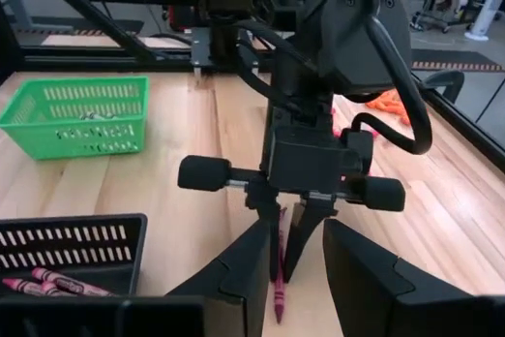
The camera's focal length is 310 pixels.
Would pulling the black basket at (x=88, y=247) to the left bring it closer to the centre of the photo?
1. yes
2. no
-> 2
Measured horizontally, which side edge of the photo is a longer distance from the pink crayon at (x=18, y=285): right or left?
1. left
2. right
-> 2
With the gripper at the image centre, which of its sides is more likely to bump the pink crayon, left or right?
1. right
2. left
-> 2
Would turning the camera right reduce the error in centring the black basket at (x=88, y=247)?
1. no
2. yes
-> 1
